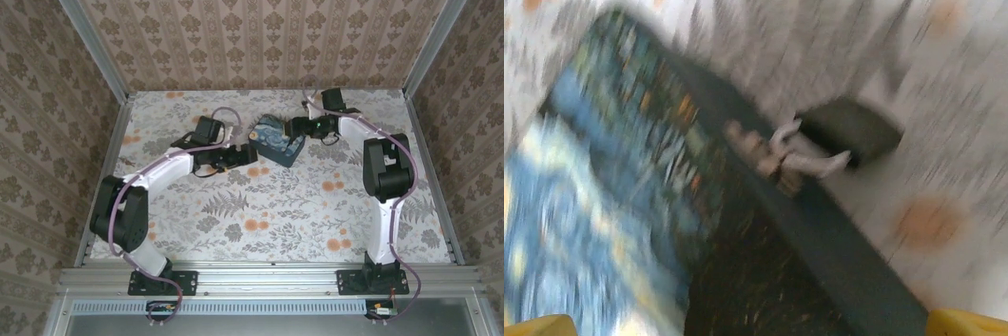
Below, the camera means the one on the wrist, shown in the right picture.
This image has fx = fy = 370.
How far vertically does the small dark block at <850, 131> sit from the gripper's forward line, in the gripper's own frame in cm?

3.4 up

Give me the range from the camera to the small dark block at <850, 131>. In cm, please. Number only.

13.3

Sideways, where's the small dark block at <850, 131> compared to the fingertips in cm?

3.7 right

